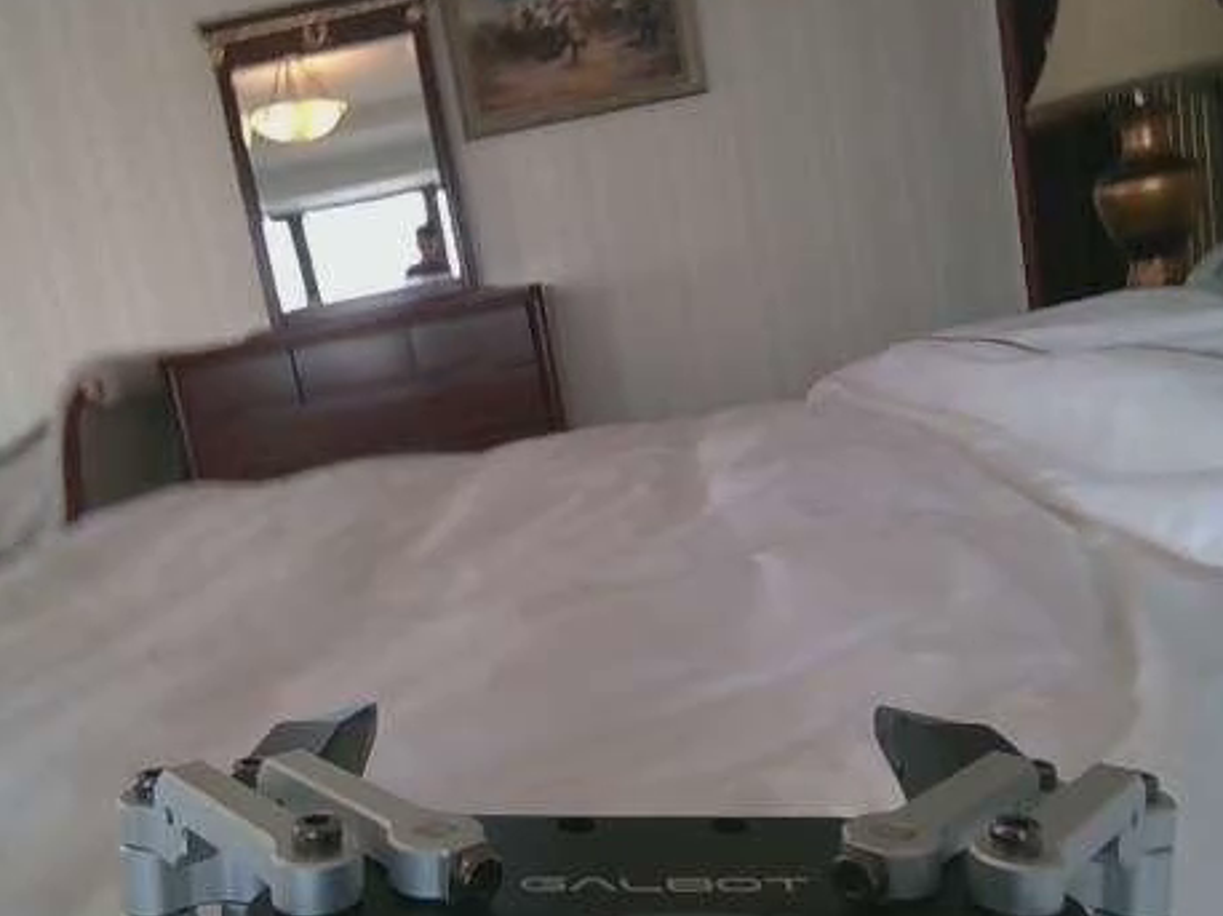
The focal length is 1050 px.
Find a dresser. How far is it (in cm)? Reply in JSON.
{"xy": [449, 369], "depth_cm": 306.9}
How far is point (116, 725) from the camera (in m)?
0.592
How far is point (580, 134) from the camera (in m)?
3.413
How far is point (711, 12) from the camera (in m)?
3.339
